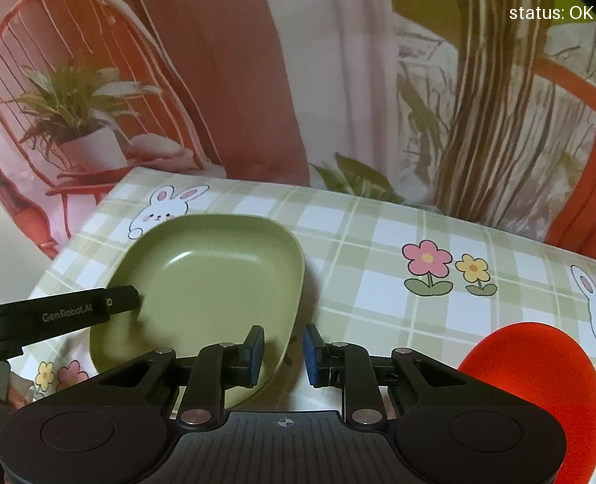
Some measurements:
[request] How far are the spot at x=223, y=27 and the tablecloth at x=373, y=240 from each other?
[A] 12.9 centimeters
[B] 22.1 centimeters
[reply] B
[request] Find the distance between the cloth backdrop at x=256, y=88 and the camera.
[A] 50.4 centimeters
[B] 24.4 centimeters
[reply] B
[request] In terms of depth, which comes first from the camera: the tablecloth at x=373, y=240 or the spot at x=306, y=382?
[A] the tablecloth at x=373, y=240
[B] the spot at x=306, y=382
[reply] B
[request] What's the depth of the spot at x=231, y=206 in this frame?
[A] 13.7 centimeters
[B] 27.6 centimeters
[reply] B
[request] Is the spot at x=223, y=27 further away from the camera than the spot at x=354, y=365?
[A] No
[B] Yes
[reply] B
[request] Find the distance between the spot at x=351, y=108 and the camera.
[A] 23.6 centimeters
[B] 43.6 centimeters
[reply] A
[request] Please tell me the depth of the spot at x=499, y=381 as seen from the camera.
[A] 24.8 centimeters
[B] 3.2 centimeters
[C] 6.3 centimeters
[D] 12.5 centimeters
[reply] D
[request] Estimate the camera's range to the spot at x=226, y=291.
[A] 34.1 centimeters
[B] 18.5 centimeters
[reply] B
